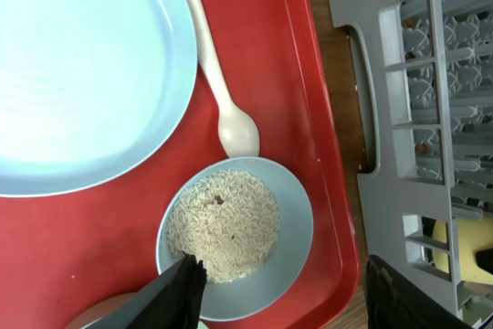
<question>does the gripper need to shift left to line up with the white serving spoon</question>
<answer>yes</answer>
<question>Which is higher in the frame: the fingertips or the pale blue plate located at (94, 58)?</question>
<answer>the pale blue plate located at (94, 58)</answer>
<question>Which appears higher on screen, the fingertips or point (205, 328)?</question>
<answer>the fingertips</answer>
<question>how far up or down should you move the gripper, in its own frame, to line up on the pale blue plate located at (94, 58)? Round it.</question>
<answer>5 cm up</answer>
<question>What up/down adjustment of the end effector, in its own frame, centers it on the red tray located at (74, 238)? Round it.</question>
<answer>6 cm down</answer>
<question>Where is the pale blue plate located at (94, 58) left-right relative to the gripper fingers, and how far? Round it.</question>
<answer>13 cm left</answer>
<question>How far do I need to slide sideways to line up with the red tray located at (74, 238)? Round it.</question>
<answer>14 cm left</answer>
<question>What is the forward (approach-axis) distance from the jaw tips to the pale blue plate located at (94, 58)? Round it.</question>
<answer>14 cm</answer>
